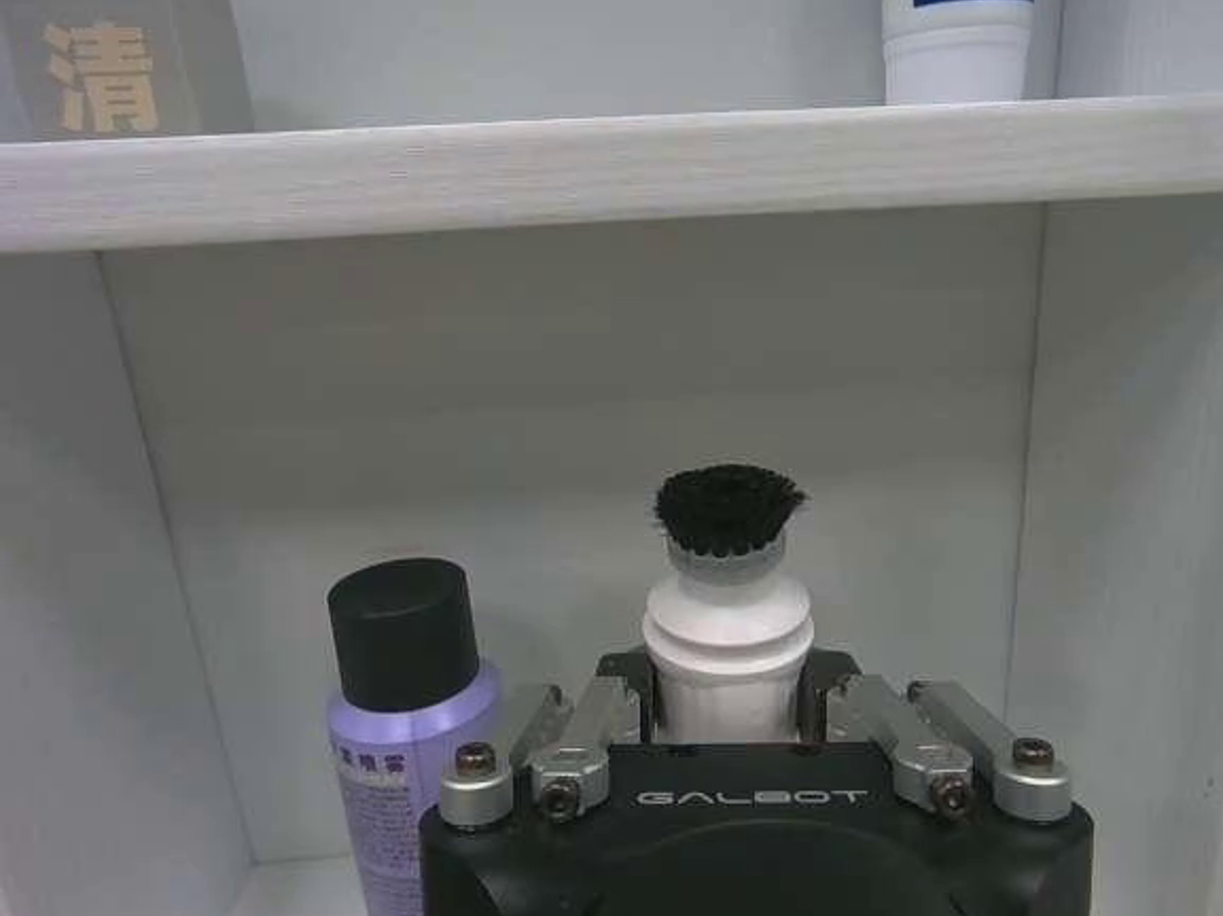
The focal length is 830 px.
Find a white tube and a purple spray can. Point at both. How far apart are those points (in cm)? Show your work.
White tube: at (965, 24), depth ≈ 18.6 cm
Purple spray can: at (408, 755), depth ≈ 20.0 cm
Offset in the image plane ≈ 21.4 cm
Depth offset = 20.0 - 18.6 = 1.4 cm
Distance = sqrt(offset in the image plane^2 + depth offset^2) = sqrt(21.4^2 + 1.4^2) = 21.4 cm
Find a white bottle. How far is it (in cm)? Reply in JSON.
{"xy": [730, 626], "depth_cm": 19.2}
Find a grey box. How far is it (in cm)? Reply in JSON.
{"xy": [117, 51], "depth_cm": 16.3}
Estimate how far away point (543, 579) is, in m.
0.27
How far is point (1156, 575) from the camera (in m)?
0.20
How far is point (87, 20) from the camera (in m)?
0.16
